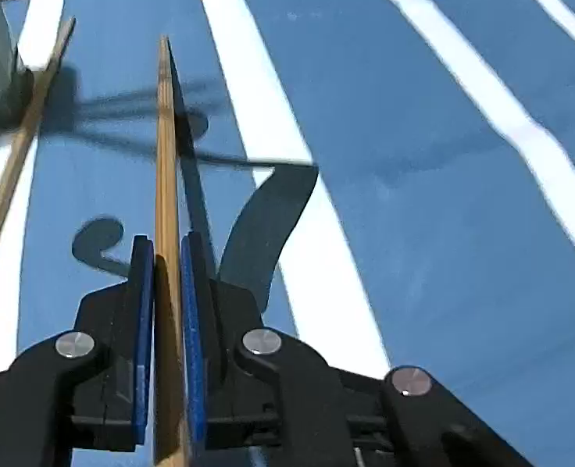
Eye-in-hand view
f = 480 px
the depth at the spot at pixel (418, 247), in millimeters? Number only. 193
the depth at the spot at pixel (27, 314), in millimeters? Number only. 167
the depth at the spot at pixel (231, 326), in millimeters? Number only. 87
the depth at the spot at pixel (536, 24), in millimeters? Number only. 298
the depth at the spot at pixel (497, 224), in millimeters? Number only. 200
